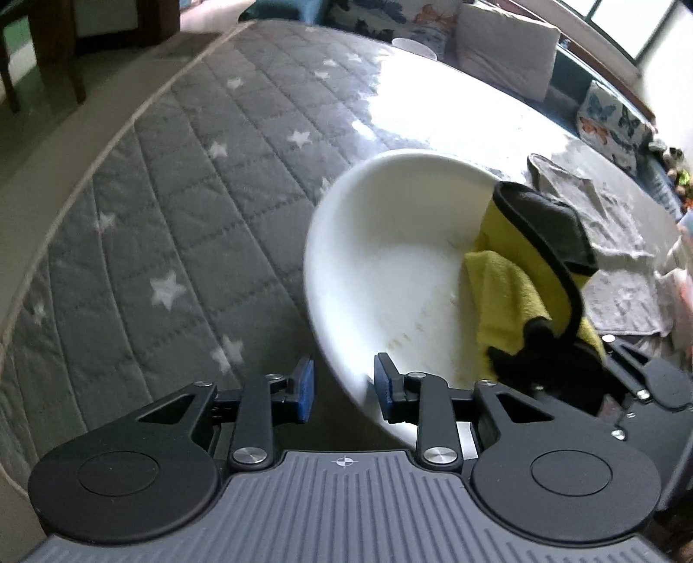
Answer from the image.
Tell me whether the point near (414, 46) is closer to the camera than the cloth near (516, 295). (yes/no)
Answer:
No.
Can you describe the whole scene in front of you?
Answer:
A large white dish sits on a table partly covered by a grey quilted cover with white stars, and a yellow and black cloth item is over its right side. Another gripper reaches in from the right, while my own two-fingered gripper is at the bottom of the view. Behind the table is a seat with cushions beneath a window.
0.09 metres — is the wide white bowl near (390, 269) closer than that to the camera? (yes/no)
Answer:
No.
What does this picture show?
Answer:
It shows a white dish on a table with a grey star-patterned cover, with a yellow and black cloth item at its right side and robot grippers close by.
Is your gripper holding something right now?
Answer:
Yes, a yellow and black cloth item.
